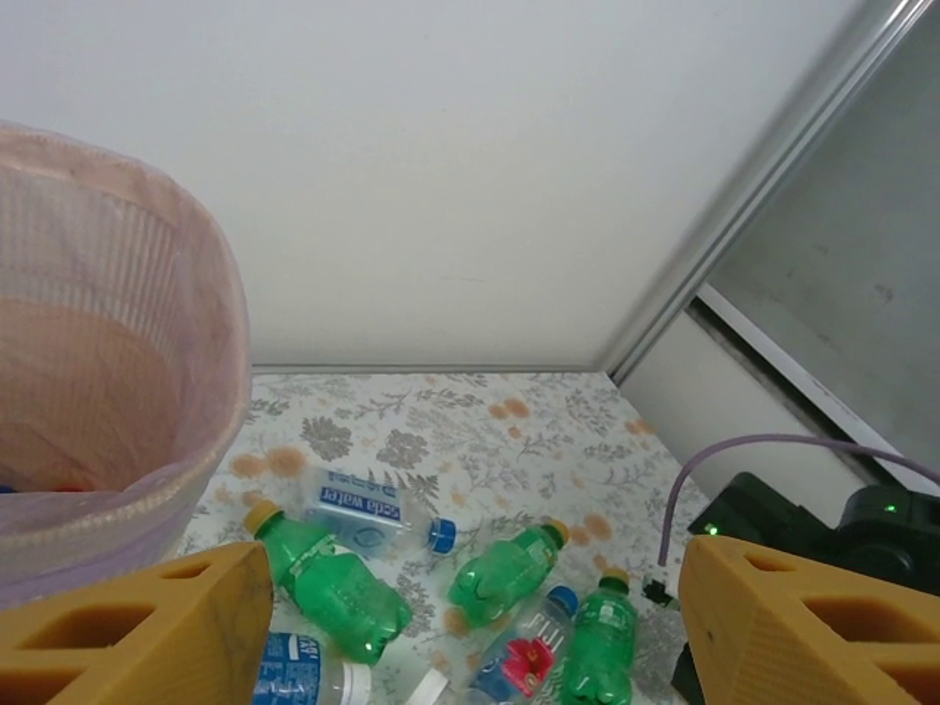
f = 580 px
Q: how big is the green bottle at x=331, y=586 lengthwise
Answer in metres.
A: 0.156
